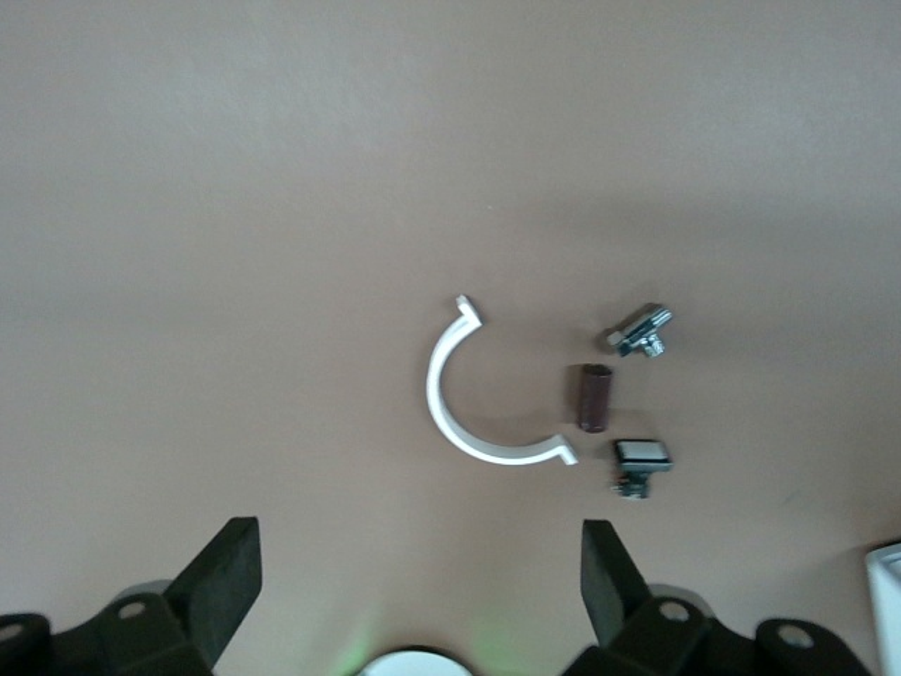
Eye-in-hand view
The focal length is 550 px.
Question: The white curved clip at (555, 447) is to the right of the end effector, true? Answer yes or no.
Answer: yes

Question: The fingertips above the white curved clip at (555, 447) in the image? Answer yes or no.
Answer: No.

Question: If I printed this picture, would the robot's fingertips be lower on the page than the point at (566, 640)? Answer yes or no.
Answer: No.

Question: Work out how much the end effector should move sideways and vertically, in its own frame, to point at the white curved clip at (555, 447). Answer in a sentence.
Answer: The gripper should go 10.9 centimeters to the right and 7.2 centimeters down.

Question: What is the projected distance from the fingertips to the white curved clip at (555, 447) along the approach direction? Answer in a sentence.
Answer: Along the tool axis, the white curved clip at (555, 447) sits beyond the tool tip by 37.1 centimeters.

